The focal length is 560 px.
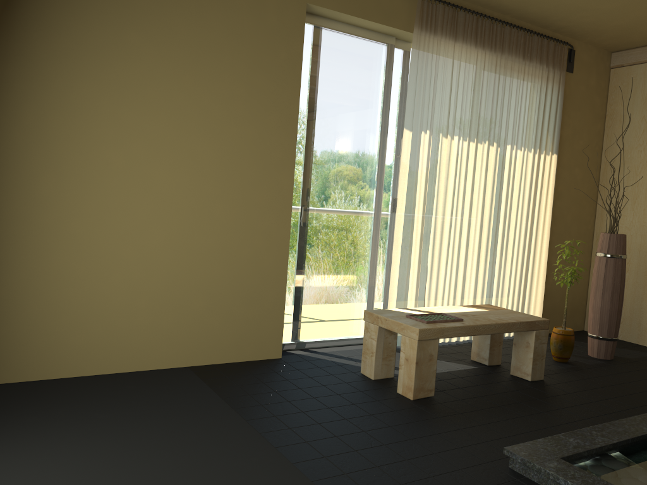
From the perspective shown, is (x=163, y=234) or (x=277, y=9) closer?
(x=163, y=234)

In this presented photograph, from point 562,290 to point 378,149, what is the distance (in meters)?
2.37

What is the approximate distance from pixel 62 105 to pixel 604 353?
4118mm

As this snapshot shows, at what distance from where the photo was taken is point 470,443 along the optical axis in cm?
256

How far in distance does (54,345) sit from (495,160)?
11.3ft

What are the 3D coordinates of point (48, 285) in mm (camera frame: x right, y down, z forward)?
(-1448, 269, 2948)

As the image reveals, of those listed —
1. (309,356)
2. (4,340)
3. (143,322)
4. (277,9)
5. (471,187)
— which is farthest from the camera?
(471,187)

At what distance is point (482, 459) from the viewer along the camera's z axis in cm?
241

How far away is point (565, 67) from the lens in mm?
4893

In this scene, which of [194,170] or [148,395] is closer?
[148,395]

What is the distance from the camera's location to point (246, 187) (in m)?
3.48

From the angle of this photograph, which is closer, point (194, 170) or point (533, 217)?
point (194, 170)

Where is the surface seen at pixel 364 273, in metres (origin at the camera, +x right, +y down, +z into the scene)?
(0.31, 0.30, 4.22)

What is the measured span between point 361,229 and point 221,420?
6.40ft

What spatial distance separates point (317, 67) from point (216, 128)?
37.1 inches

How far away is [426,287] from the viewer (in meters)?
4.29

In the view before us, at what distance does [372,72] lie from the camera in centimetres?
410

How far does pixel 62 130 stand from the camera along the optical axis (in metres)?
2.92

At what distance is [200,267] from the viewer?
337 cm

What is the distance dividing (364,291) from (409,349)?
1.15 metres

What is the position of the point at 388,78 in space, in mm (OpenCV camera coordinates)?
(486, -1156, 4167)

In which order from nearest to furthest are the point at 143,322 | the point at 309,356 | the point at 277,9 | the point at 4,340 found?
the point at 4,340 < the point at 143,322 < the point at 277,9 < the point at 309,356

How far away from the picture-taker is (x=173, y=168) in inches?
127
